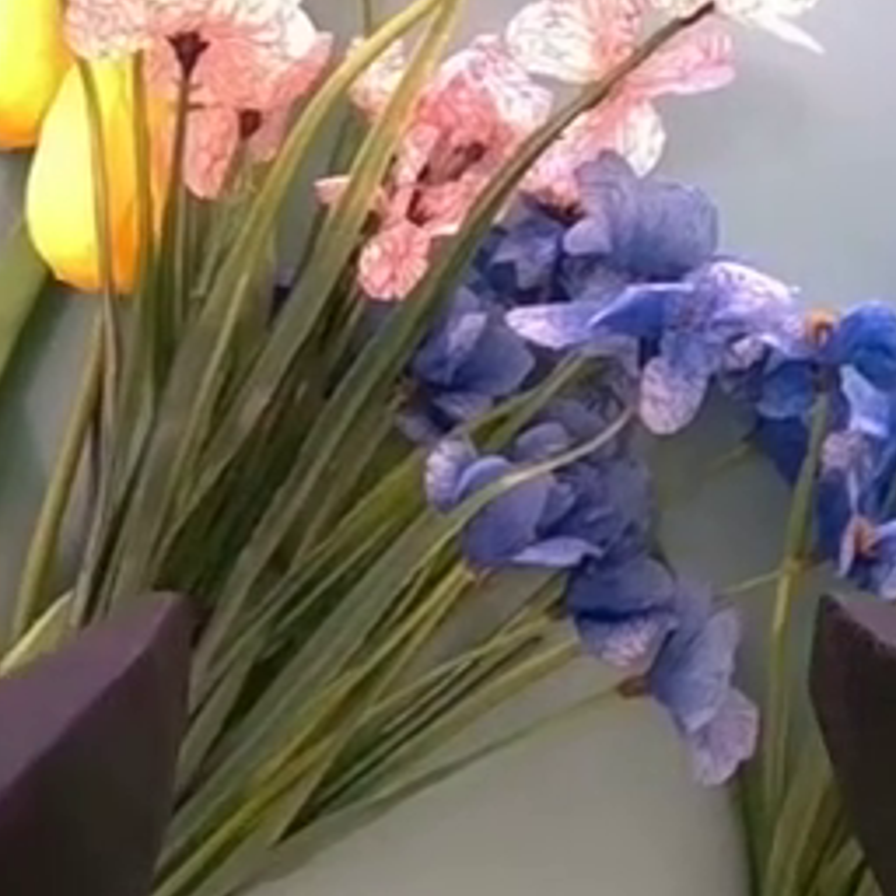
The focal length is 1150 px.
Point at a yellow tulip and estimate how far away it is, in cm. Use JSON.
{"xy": [64, 187], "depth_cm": 20.1}
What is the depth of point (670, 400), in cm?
15.9
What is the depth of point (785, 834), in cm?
19.1
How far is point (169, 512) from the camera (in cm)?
18.6
